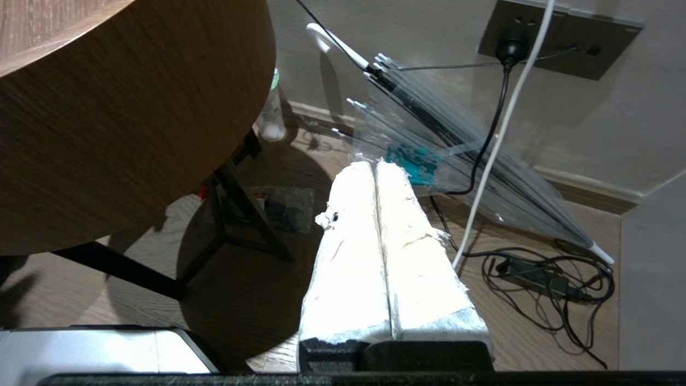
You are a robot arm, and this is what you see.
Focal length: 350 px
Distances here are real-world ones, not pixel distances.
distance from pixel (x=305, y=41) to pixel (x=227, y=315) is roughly 53.3 centimetres
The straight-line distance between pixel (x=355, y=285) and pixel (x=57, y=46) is 18.2 centimetres.
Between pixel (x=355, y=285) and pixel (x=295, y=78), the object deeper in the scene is pixel (x=295, y=78).
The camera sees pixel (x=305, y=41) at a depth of 63.3 centimetres.
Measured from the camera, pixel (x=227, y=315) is 67.0 centimetres away.
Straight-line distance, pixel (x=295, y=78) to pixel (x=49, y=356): 60.0 centimetres.
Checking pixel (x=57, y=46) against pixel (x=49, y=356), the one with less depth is pixel (x=57, y=46).
